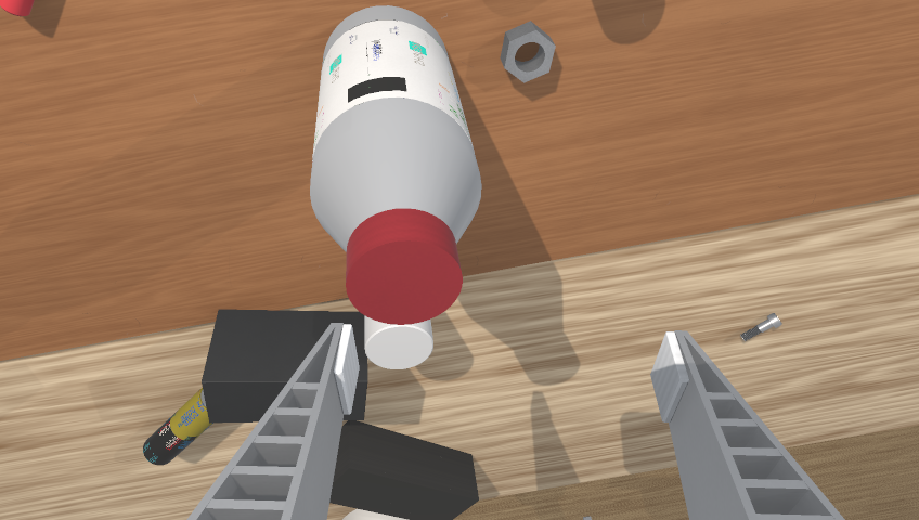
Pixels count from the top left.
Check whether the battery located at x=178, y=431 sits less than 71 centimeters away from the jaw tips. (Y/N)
Y

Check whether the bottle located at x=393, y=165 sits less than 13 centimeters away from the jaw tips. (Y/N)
Y

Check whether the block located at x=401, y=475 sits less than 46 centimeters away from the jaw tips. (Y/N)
Y

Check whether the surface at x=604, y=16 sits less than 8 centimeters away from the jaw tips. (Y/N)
N

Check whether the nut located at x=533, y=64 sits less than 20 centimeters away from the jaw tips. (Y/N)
Y

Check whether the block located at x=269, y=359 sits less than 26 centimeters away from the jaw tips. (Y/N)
Y

